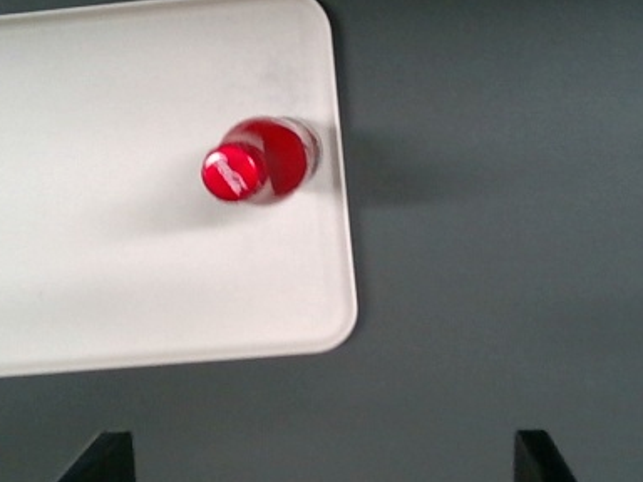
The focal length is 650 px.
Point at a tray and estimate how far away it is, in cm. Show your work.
Location: (34, 205)
Opposite edges: (67, 10), (104, 368)
Size in the image = √((104 − 67)² + (368 − 10)²) = 360 px
Real size ≈ 26.8 cm
Distance from the camera = focal length × real size / size in the image = 650 × 26.8 / 360 = 48.4 cm
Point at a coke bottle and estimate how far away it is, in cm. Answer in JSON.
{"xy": [258, 166], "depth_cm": 30.5}
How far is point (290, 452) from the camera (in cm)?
50.9
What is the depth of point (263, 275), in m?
0.484
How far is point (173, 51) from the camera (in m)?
0.459
